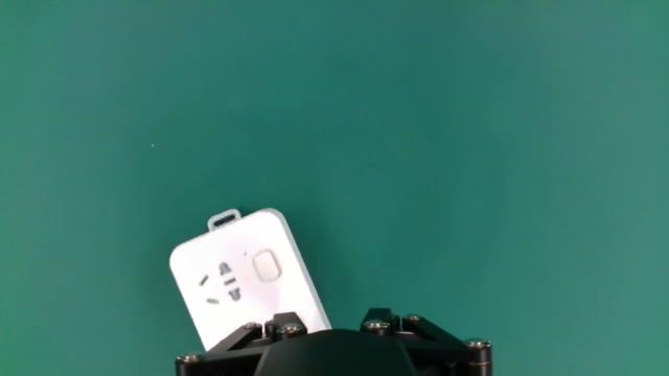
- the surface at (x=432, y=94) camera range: 318 millimetres.
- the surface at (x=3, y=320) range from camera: 320 millimetres.
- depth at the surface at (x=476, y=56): 318 millimetres.
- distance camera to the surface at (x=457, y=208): 320 millimetres.
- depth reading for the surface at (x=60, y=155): 319 millimetres.
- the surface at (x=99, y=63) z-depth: 318 millimetres.
